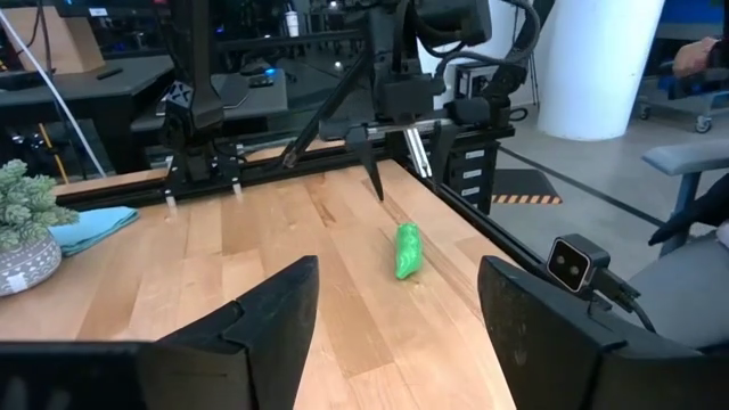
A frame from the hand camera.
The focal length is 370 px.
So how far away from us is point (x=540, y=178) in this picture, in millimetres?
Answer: 2512mm from the camera.
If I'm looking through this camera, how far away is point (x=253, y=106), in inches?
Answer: Roughly 37in from the viewpoint.
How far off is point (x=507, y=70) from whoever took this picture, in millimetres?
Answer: The depth is 746mm.
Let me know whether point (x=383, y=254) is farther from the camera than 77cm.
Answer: no
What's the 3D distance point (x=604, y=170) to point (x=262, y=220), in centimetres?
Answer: About 273cm, straight-line.
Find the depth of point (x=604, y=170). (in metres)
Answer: Roughly 2.57m.
